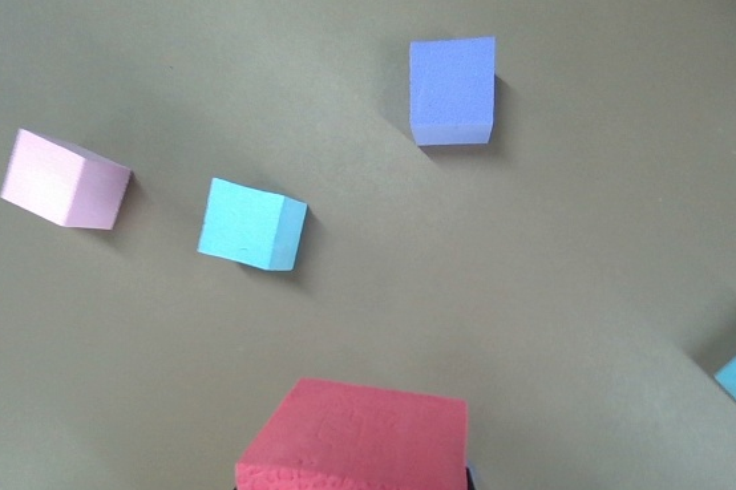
If the pink block near [64, 183] were mistakenly moved to exactly where the blue block near [452, 72] is, would it shift to the left or right?
right

Hit the pink block near [64, 183] sideways toward the nearest side edge of the frame. Which way is that, left or right?
left

Moving your eyes upward from the bottom of the picture, which do you hit first: the pinkish-red block near [354, 489] or the pink block near [64, 183]?
the pinkish-red block

If the pinkish-red block near [354, 489] were picked up and set down right beside the pink block near [64, 183], would it have moved mostly toward the camera or away from the camera?
away from the camera

Suppose someone insists the pinkish-red block near [354, 489] is not closer to the camera than the blue block near [452, 72]. Are they right or wrong?
wrong

